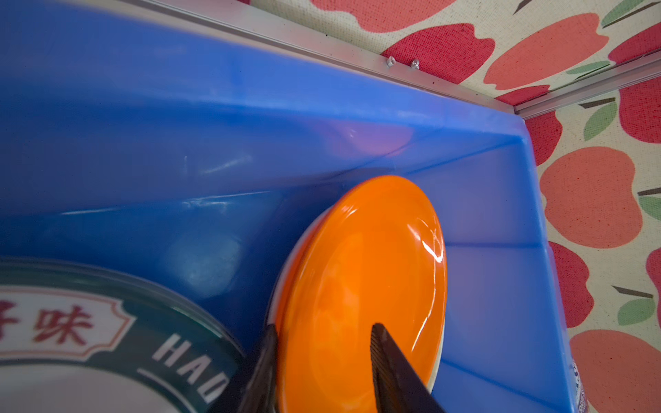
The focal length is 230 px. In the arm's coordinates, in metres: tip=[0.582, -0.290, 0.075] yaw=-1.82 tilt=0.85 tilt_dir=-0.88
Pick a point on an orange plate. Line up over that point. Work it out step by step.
Orange plate: at (368, 273)
Spot straight below the gripper: (308, 326)
Error right in the image ≈ 0.047 m
Error up in the image ≈ 0.018 m
Image right, in the arm's axes = (cos(yaw), sin(yaw)) = (cos(-1.82), sin(-1.82)) = (-0.247, -0.969)
Image up, in the arm's axes = (-sin(yaw), cos(yaw)) = (0.969, -0.247)
Move = error right × image right + error up × image up = 0.047 × (-0.247, -0.969) + 0.018 × (0.969, -0.247) = (0.006, -0.050) m
New position = tip + move = (0.582, -0.290) + (0.006, -0.050) = (0.588, -0.340) m
Length of the move = √(0.006² + (-0.050)²) = 0.050 m
Lined up before the move (within 0.02 m)? 0.050 ≥ 0.02, so no
